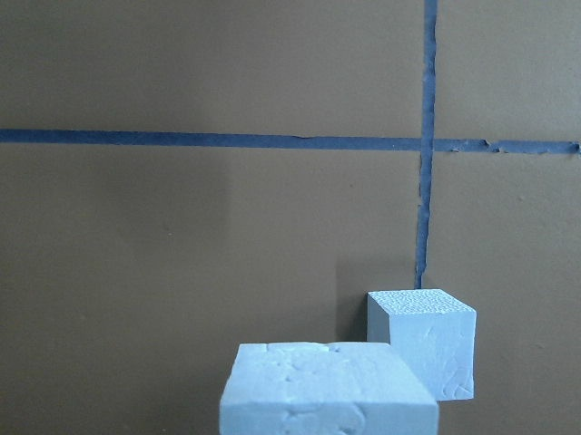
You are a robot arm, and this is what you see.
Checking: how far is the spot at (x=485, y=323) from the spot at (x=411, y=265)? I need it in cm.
around 8.0 cm
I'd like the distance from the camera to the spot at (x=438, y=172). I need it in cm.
around 33.1 cm
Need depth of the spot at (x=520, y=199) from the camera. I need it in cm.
around 33.9 cm
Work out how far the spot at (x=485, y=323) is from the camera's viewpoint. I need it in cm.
around 34.6 cm
